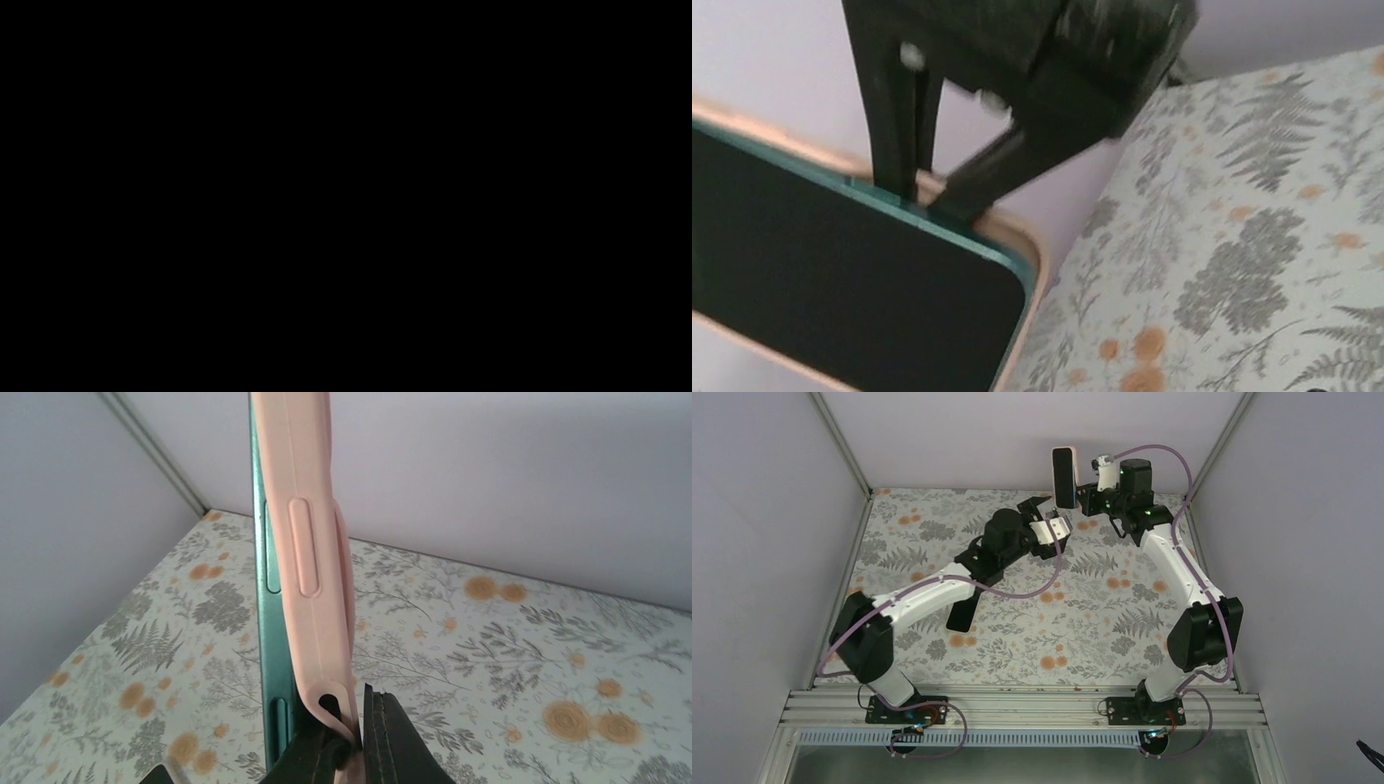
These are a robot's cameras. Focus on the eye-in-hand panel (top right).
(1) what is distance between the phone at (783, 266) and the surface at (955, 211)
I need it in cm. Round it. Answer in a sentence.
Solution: Between the phone at (783, 266) and the surface at (955, 211), the distance is 6 cm.
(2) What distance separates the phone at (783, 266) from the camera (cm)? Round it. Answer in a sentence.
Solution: In this image, the depth of the phone at (783, 266) is roughly 17 cm.
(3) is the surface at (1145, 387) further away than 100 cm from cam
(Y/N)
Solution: N
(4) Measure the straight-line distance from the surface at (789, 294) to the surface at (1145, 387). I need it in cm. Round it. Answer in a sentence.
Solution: The 3D distance between the surface at (789, 294) and the surface at (1145, 387) comes to 35 cm.
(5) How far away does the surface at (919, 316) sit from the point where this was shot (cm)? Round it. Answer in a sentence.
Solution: The surface at (919, 316) sits 17 cm from the camera.
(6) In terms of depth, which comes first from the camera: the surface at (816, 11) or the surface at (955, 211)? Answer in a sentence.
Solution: Looking at the surface at (816, 11) and the surface at (955, 211), what sits nearer the lens is the surface at (955, 211).
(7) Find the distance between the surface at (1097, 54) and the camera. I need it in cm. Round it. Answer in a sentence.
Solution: The distance from the camera to the surface at (1097, 54) is 10 cm.
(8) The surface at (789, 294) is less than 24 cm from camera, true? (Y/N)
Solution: Y
